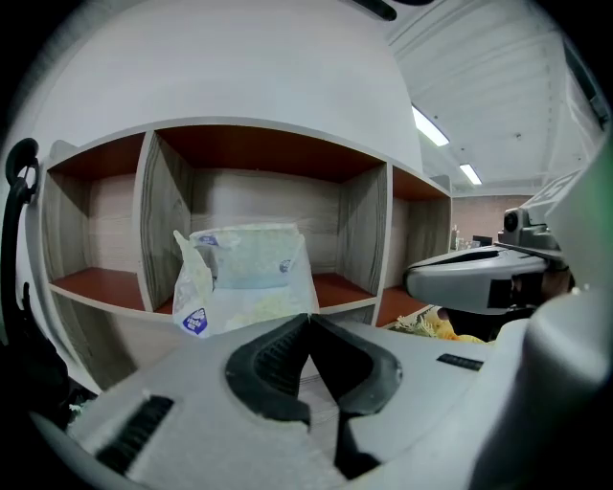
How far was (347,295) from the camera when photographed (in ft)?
0.686

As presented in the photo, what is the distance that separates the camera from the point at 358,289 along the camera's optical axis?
0.231 meters

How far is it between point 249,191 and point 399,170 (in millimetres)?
261

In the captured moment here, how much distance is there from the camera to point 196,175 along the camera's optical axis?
0.692ft

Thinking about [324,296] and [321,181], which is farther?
[321,181]

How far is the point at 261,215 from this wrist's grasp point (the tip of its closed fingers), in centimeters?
20.7

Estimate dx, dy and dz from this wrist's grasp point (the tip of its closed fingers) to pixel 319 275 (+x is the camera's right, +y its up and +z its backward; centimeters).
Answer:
(1.7, -1.2, -19.0)

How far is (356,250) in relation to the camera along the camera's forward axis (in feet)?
0.830

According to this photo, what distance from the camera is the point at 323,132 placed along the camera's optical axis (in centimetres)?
14.3

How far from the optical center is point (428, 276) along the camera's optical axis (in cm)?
8.6

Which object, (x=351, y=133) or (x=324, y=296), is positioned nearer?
(x=324, y=296)

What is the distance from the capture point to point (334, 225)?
12.25 inches

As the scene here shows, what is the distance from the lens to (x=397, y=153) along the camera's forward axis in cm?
35.0

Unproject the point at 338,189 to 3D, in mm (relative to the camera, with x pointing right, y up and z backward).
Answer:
(68, 120, -305)

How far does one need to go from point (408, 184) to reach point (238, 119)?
0.988 ft

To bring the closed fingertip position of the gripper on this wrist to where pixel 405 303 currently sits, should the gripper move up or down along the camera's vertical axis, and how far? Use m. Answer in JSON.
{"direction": "down", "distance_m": 0.085}

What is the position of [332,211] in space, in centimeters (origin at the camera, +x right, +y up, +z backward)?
(5.4, 7.2, -30.6)

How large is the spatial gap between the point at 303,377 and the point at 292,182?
0.522 meters

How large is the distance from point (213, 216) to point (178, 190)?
7.5cm

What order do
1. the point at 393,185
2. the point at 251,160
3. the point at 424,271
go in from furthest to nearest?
the point at 393,185 > the point at 251,160 > the point at 424,271

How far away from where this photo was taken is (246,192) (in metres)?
0.246

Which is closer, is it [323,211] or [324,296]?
[324,296]

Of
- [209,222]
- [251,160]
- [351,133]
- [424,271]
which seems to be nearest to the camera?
[424,271]

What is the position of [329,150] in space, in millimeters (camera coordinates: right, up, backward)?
(29, 122, -168)

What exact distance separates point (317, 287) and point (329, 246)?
4.17 inches

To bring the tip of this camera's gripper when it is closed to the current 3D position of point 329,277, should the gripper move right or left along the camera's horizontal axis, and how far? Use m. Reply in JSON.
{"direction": "right", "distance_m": 0.038}

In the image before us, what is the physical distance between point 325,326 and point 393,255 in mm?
374
